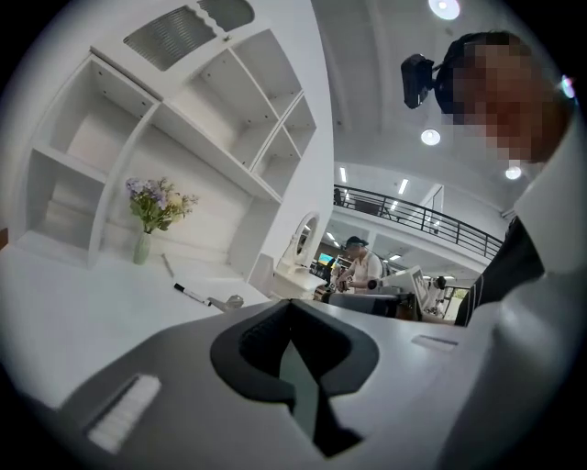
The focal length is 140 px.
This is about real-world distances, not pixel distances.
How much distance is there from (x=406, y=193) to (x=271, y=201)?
5.639 metres

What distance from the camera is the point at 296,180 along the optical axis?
1.310 metres

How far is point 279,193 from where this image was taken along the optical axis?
80.9 centimetres

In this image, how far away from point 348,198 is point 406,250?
2913 millimetres

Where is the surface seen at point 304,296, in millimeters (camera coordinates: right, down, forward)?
(141, 617, 1291)

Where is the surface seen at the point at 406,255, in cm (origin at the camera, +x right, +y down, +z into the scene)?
(444.1, 85.1, 436.6)

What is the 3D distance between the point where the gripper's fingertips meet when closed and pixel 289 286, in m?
1.297

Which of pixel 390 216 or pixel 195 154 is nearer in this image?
pixel 195 154

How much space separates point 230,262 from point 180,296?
0.492 meters

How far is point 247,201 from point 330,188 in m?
1.752

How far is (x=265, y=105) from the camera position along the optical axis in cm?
49.4

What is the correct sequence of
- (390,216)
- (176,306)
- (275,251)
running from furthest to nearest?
(390,216) > (275,251) > (176,306)

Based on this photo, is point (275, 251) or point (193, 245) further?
point (275, 251)

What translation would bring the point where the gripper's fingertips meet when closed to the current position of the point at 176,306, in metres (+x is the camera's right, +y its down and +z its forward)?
(-0.345, 0.162, 0.203)

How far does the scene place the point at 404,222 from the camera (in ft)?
12.341

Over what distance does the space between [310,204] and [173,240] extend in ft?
4.932

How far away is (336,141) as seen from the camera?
4.311 m

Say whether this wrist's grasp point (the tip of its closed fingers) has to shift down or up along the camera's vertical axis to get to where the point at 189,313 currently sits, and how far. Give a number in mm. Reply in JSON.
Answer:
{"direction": "down", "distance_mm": 181}

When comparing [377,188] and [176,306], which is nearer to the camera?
[176,306]

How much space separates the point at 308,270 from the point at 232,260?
1.363 metres

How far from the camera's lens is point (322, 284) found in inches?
68.81

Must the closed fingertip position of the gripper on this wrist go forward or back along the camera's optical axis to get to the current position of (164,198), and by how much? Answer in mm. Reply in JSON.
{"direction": "forward", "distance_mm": 253}

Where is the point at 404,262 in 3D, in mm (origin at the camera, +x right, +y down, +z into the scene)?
(4426, 1111, 4429)

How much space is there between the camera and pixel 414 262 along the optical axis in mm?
4143

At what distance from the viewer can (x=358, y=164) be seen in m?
4.438

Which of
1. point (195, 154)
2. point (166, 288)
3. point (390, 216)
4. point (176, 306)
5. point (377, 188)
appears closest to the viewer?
point (176, 306)

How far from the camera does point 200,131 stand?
0.331m
